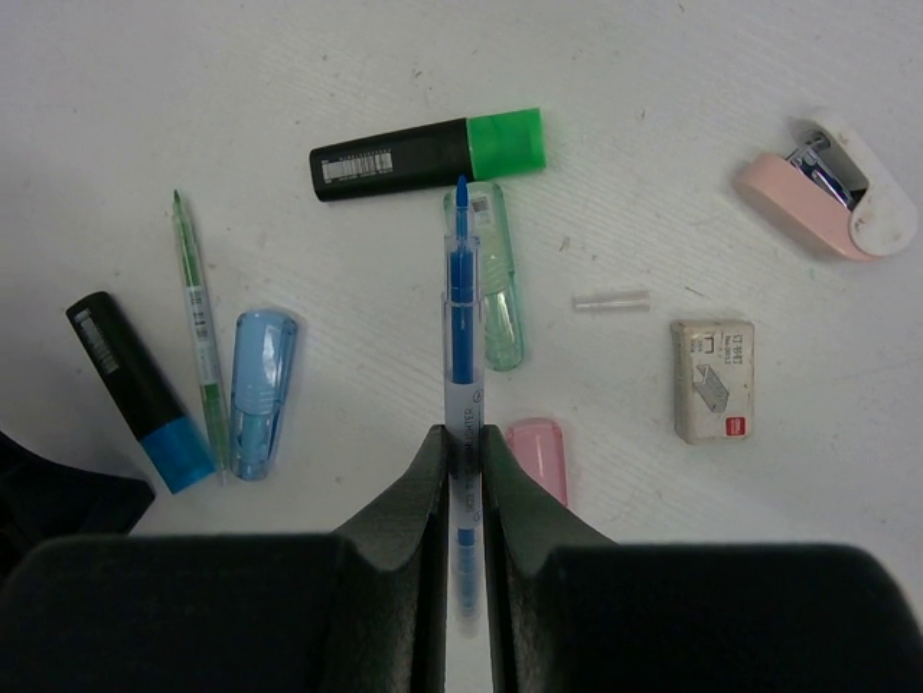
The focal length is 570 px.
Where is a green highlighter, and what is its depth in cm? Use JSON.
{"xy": [505, 350], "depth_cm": 26.1}
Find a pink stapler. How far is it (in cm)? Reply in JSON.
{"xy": [831, 194], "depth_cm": 22.9}
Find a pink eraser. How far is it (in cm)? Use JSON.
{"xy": [534, 439], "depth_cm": 26.6}
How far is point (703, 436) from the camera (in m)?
0.253
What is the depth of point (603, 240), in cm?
25.9
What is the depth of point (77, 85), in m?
0.267
